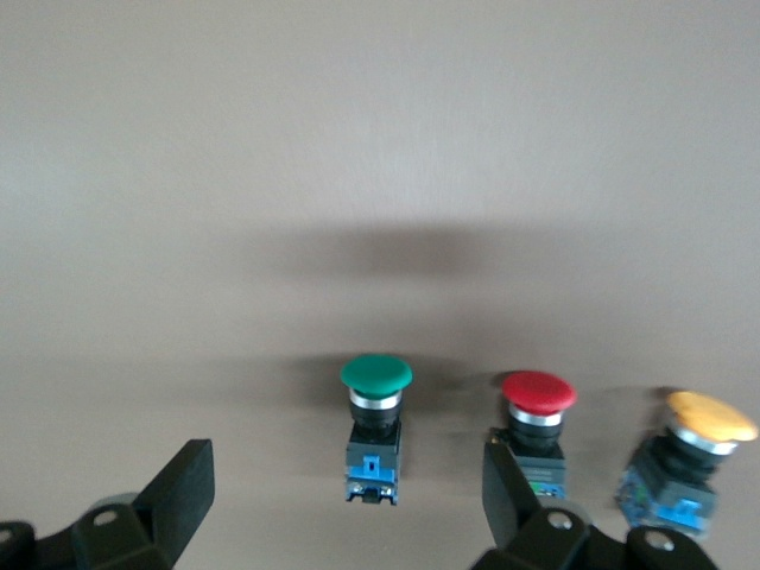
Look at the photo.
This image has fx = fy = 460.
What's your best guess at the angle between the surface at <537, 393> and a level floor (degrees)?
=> 75
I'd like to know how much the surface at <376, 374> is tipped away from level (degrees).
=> 77
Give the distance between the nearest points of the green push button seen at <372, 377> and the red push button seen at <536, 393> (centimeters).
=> 5.1
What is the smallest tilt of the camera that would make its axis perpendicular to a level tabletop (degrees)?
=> 12
